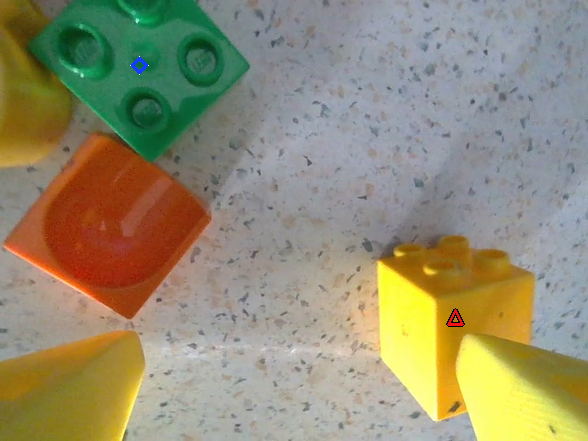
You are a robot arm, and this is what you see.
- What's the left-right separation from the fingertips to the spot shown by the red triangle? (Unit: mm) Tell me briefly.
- Approximately 40 millimeters to the right.
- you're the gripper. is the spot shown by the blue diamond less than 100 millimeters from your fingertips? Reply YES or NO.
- YES
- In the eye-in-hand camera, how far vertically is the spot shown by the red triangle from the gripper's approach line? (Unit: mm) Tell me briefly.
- 8 millimeters up relative to the gripper axis.
